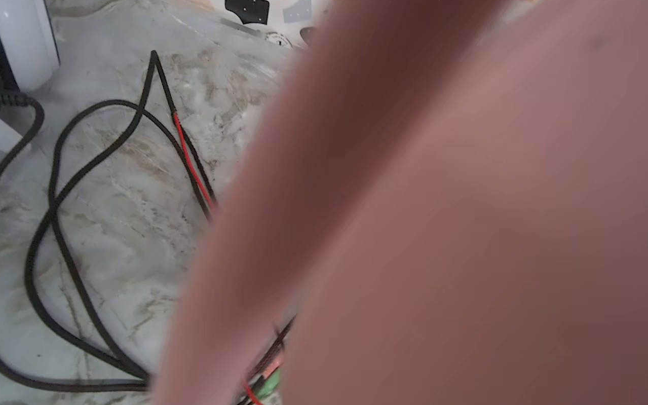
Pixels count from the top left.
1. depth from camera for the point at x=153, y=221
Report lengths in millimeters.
278 mm
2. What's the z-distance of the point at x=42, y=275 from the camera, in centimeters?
22.3 cm
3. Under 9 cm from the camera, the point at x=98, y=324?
no
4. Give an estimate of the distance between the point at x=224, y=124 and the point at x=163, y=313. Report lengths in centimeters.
19.0 cm
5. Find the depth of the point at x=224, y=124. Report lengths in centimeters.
35.9 cm
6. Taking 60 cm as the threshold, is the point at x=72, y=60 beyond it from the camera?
no
